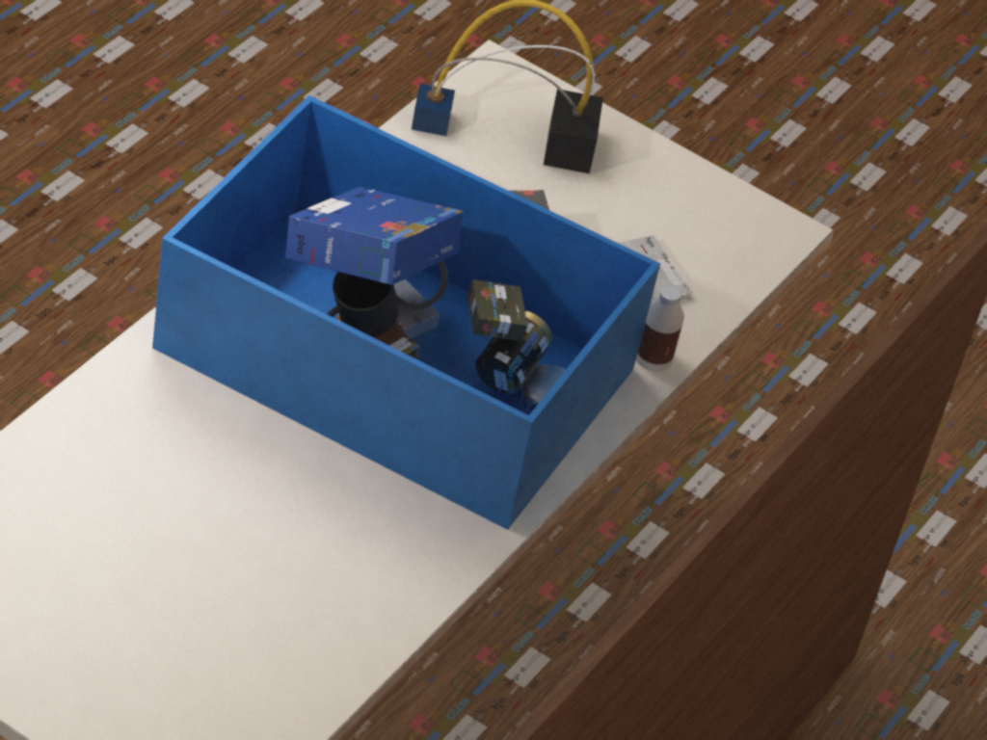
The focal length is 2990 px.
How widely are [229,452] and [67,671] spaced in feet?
1.519

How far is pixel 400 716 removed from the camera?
5.075m

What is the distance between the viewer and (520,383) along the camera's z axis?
14.261ft

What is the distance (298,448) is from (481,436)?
0.298m

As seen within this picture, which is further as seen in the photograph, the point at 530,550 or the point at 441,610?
the point at 530,550

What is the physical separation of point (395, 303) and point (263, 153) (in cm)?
30.5

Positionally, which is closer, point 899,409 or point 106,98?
point 899,409

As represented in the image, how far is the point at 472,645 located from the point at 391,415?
1095 millimetres

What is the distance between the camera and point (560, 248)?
4405 millimetres

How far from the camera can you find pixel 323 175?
14.964ft

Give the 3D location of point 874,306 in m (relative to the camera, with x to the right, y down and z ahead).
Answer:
(0.764, -0.127, 5.989)

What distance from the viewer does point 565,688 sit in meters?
3.755

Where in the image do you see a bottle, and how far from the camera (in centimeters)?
[661, 331], 443.8 centimeters

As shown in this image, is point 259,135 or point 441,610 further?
point 259,135

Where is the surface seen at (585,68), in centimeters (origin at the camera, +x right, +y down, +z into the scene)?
(19.7, -64.4, 639.1)

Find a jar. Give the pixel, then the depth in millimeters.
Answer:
[514,356], 4337 millimeters

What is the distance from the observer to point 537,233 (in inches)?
173.67

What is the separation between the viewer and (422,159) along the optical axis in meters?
4.438

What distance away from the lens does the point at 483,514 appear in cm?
422.9
